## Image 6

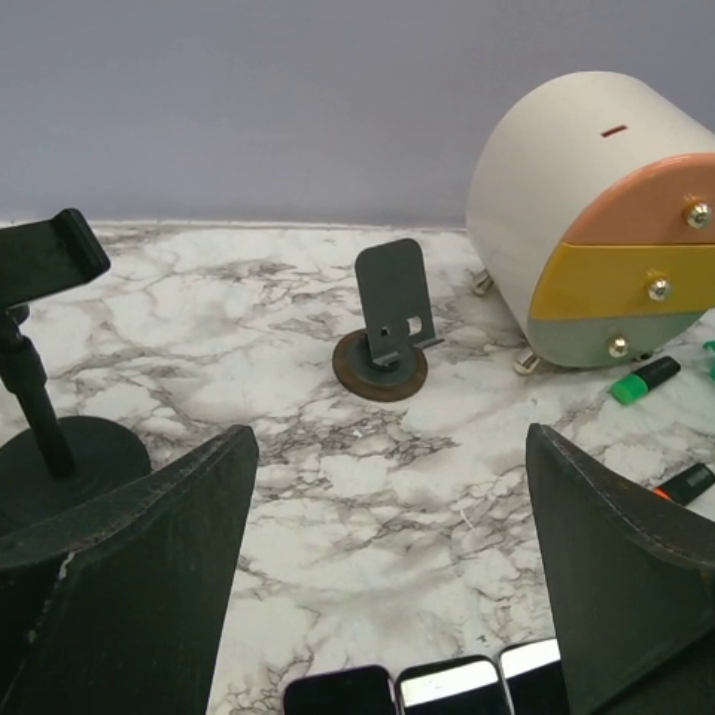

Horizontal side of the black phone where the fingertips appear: left
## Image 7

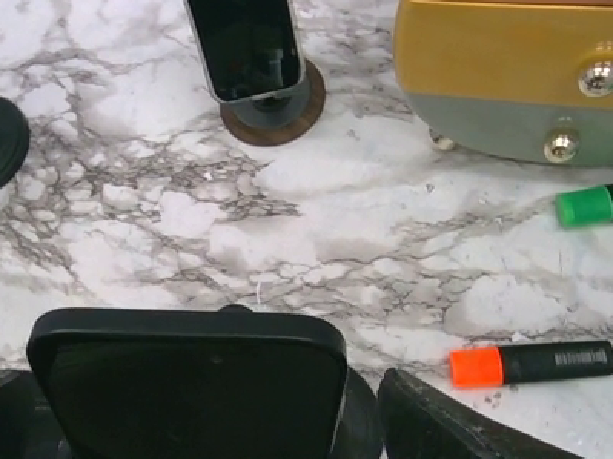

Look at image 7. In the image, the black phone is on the left.
